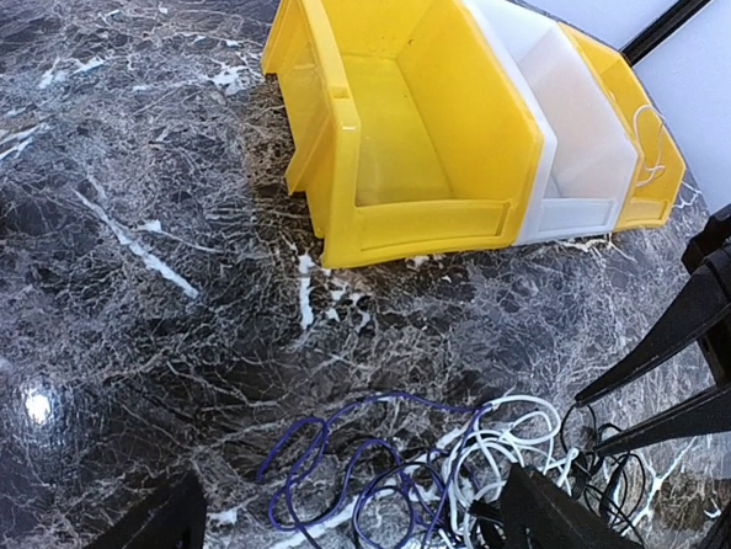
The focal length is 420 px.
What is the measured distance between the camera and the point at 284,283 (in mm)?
205

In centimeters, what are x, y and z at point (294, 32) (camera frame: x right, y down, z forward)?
(-3.7, -13.0, 19.9)

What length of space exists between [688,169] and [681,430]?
629 millimetres

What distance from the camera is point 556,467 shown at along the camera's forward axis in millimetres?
232

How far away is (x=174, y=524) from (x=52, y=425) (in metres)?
0.110

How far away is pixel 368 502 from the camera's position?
18.3cm

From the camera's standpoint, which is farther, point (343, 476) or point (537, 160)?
point (537, 160)

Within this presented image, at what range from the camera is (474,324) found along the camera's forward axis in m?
0.243

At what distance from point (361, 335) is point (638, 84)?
14.90 inches

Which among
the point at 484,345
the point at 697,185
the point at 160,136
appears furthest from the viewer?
the point at 697,185

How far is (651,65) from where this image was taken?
0.632 m

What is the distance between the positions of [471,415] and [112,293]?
19.5cm

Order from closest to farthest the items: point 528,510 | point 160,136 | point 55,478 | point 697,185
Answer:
point 528,510 → point 55,478 → point 160,136 → point 697,185

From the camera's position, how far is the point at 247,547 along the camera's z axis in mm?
154

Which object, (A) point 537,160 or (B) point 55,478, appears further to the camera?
(A) point 537,160

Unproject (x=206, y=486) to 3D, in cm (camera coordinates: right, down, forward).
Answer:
(-6.8, 9.2, 15.7)

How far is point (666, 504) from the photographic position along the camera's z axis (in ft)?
0.885

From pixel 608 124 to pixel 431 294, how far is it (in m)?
0.196

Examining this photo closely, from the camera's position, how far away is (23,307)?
147mm

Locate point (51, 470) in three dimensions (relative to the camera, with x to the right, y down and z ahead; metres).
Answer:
(-0.132, 0.084, 0.130)

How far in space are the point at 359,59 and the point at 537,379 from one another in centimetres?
25.2

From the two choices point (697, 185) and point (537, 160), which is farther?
point (697, 185)

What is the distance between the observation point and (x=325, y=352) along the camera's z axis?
0.659 ft
